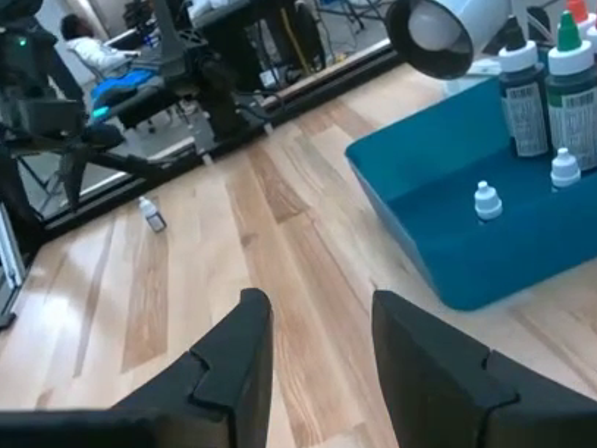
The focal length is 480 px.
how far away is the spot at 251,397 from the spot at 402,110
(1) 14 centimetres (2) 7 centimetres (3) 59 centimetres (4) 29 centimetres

(3)

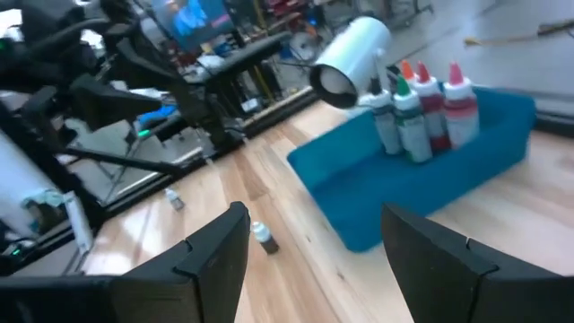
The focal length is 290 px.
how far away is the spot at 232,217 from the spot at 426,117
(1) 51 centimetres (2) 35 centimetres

(2)

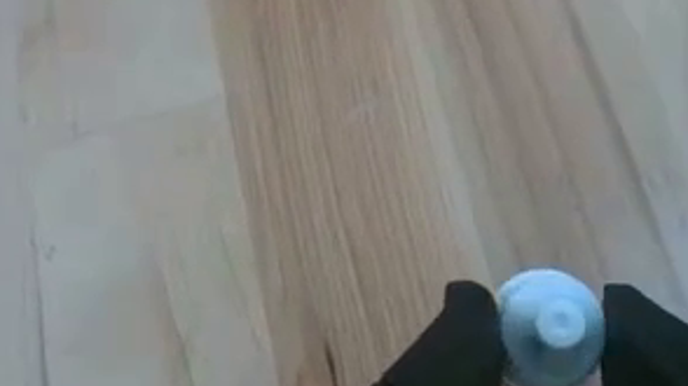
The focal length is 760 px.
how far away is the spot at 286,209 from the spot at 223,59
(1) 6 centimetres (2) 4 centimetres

(2)

